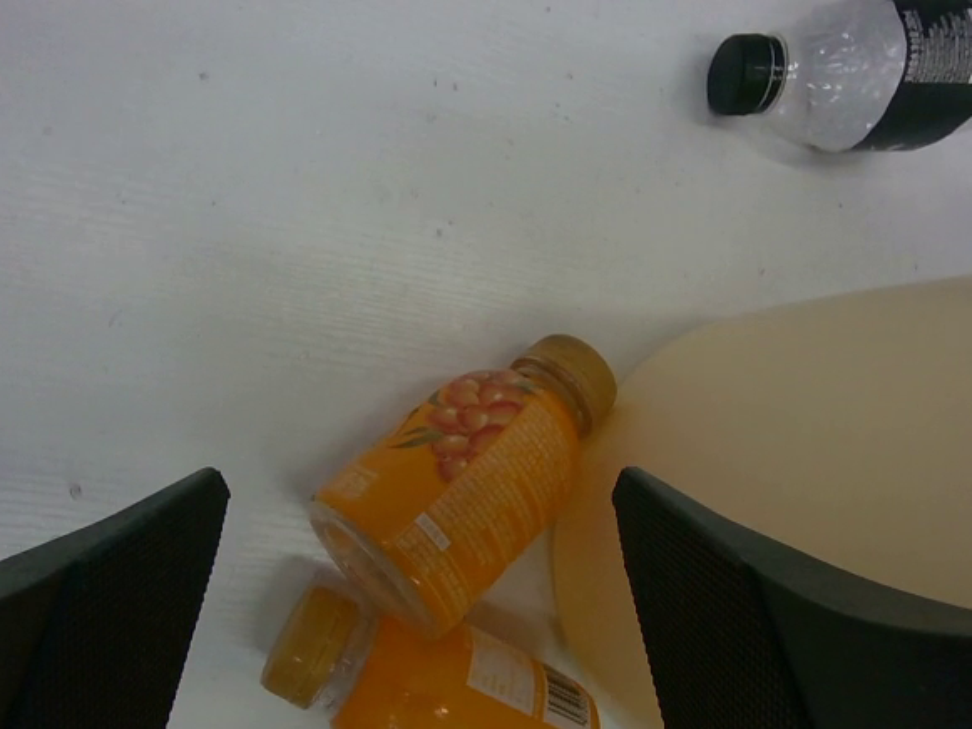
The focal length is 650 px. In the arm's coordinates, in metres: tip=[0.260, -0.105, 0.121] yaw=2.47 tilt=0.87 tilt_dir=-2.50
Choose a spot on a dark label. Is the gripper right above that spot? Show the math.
Dark label: pixel (929, 81)
Going straight down, the gripper lands at: (363, 484)
Error right in the picture ≈ 0.227 m
Error up in the picture ≈ 0.158 m
Picture right, in the arm's axes = (cos(yaw), sin(yaw)) = (cos(2.47), sin(2.47)) = (-0.783, 0.622)
Picture up, in the arm's axes = (-sin(yaw), cos(yaw)) = (-0.622, -0.783)
Move = error right * picture right + error up * picture up = 0.227 * (-0.783, 0.622) + 0.158 * (-0.622, -0.783) = (-0.276, 0.017) m
New position = tip + move = (0.260, -0.105) + (-0.276, 0.017) = (-0.016, -0.088) m
Length of the move = sqrt((-0.276)^2 + 0.017^2) = 0.277 m
Lined up (within 0.02 m)? 0.277 >= 0.02, so no
